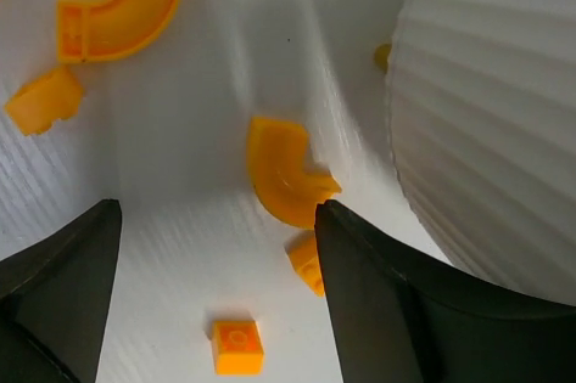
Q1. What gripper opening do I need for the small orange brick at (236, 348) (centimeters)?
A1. 1.7 cm.

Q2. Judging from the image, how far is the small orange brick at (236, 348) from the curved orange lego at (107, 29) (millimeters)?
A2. 113 mm.

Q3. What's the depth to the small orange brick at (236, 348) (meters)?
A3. 0.164 m.

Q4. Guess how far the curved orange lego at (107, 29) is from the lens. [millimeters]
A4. 126 mm.

